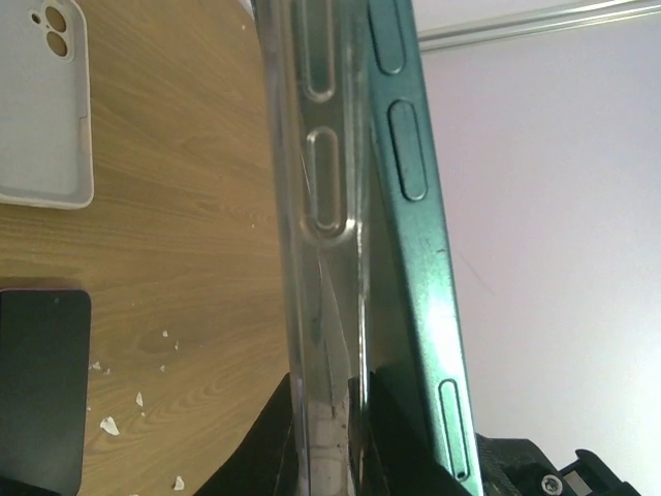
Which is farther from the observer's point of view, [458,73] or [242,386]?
[458,73]

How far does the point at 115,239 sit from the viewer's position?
1.087 ft

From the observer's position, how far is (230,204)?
515mm

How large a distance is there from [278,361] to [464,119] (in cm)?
51.7

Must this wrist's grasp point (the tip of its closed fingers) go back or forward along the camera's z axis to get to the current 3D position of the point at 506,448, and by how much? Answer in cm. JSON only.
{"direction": "forward", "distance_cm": 4.7}

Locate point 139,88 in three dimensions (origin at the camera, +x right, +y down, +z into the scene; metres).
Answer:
(-0.172, -0.149, 0.365)

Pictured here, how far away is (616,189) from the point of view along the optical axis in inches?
25.04

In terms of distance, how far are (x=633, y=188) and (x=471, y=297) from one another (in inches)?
11.81

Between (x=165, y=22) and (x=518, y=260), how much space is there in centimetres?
60.5

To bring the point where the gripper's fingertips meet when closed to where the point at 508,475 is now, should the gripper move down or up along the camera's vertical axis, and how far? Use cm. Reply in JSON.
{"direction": "down", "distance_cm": 4.1}

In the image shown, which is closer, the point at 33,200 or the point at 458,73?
the point at 33,200

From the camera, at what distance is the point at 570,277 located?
652 millimetres

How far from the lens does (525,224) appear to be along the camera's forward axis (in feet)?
2.212

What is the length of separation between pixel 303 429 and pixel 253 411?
1.710ft

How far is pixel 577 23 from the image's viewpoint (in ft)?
2.134

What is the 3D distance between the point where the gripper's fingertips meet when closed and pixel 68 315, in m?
0.256

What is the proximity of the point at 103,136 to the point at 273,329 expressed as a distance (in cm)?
37.7

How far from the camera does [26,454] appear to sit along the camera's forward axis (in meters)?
0.248

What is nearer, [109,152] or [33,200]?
[33,200]

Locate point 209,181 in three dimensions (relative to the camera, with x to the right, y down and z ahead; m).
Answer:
(-0.138, -0.082, 0.468)

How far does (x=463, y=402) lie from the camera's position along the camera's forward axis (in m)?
0.064

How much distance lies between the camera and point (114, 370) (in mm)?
325

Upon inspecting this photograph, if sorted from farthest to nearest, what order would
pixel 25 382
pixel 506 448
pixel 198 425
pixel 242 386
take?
pixel 242 386
pixel 198 425
pixel 25 382
pixel 506 448

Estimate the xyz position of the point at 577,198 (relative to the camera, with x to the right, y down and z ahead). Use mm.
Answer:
(404, -87, 652)

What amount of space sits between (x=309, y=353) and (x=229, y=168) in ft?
1.578

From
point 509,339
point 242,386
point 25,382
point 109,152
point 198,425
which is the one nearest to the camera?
point 25,382

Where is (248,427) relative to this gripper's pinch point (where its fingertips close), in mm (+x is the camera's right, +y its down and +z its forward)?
(-107, 197, 438)
